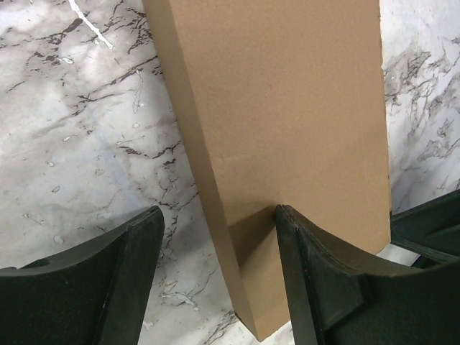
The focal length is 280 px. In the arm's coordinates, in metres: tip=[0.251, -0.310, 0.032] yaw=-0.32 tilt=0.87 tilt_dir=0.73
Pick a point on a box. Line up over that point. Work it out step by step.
Box: at (275, 80)
Spot straight below the gripper: (219, 211)
Gap right in the image ≈ 0.024 m
Gap up in the image ≈ 0.066 m
Image right, in the arm's axes = (cos(yaw), sin(yaw)) = (cos(-0.32), sin(-0.32)) = (0.949, -0.315)
Image up, in the arm's axes = (-sin(yaw), cos(yaw)) = (0.315, 0.949)
Move = gap right * image right + gap up * image up = 0.024 * (0.949, -0.315) + 0.066 * (0.315, 0.949) = (0.044, 0.055) m
Goal = tip + move = (0.251, -0.310) + (0.044, 0.055) = (0.295, -0.255) m
Length of the move = sqrt(0.044^2 + 0.055^2) = 0.070 m
Already lined up (within 0.02 m)? 0.070 >= 0.02, so no
